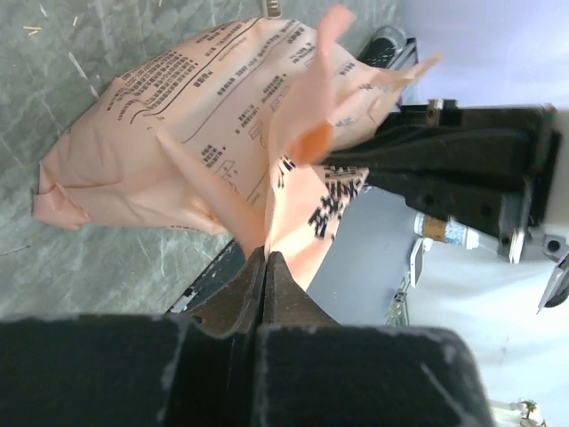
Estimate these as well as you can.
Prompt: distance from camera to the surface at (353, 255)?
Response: It's about 62.2 centimeters away.

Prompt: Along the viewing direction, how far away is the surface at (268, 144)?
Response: That's 18.4 centimeters.

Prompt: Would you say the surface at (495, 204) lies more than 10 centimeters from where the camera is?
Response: Yes.

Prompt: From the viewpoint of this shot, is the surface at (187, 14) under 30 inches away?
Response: Yes.

